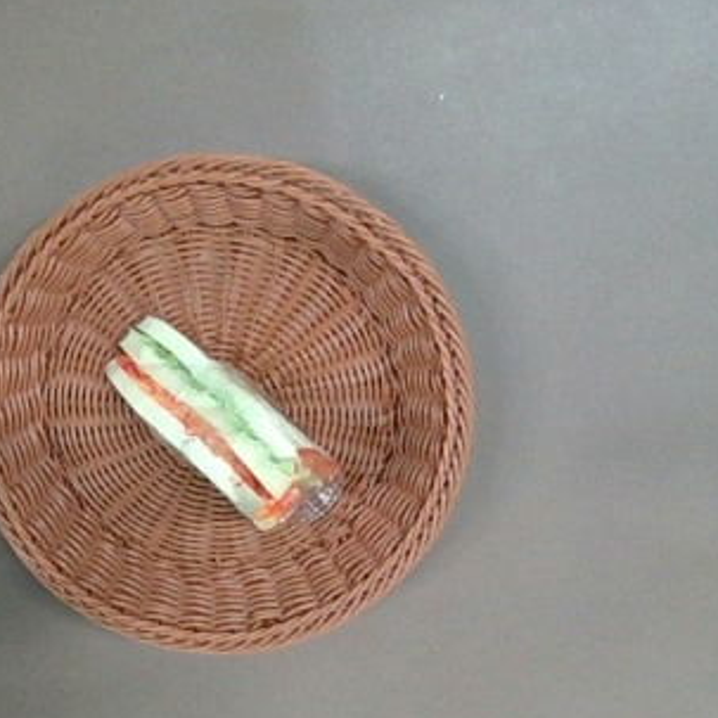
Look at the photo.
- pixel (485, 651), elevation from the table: 0.00 m
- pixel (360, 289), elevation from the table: 0.02 m
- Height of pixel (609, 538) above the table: 0.00 m
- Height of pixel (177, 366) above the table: 0.06 m
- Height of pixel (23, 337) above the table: 0.04 m
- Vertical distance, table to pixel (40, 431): 0.02 m
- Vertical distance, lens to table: 0.57 m
